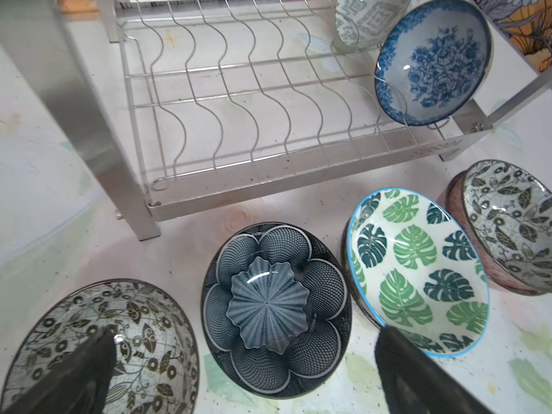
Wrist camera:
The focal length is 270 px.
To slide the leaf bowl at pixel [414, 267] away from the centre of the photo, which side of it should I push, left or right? Left.
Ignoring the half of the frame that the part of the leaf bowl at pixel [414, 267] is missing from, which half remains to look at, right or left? Right.
